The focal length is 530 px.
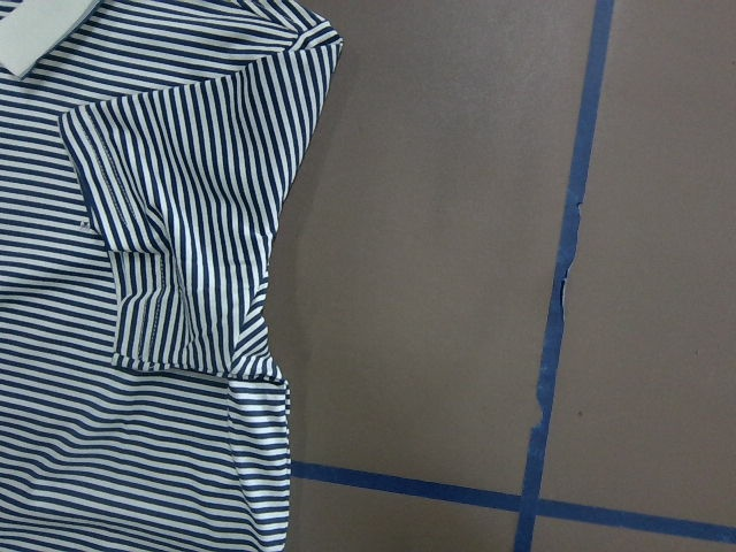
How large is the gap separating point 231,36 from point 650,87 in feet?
0.799

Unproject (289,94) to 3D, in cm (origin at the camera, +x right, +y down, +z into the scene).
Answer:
(-4.6, -10.3, 30.5)

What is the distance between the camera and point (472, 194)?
308 millimetres

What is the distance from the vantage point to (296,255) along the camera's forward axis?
31.6 cm

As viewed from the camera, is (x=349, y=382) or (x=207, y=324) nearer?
(x=207, y=324)

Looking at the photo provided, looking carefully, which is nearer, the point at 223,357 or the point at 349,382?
the point at 223,357

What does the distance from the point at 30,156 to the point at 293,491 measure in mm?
255

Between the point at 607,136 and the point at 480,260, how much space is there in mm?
101

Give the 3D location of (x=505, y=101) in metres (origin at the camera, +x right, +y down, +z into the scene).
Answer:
(0.078, -0.100, 0.307)

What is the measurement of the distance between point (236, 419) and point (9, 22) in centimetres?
27.2

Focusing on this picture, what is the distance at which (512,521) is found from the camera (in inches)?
12.13

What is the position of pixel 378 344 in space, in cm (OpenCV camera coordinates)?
(0.6, 4.1, 31.2)

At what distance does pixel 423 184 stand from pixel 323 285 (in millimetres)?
83

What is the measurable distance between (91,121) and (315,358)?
0.193m

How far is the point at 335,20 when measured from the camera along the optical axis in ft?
1.028

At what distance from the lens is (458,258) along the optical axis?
0.309m

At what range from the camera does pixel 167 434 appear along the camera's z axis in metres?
0.312

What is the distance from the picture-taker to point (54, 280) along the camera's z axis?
0.315 metres

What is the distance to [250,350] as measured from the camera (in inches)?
11.58

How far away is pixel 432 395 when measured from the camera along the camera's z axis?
12.21 inches
